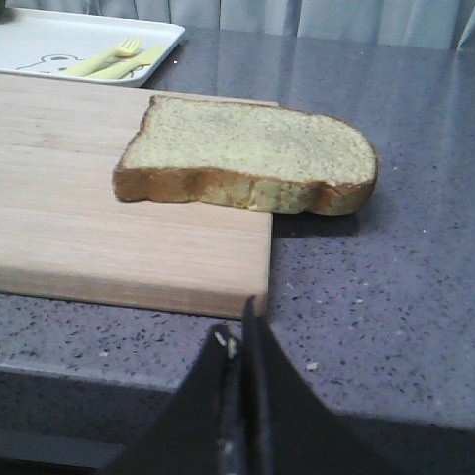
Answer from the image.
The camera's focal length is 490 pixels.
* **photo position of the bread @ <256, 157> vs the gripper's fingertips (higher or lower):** higher
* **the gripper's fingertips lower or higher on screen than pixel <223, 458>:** higher
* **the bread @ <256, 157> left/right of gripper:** right
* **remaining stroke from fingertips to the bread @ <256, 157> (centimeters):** 17
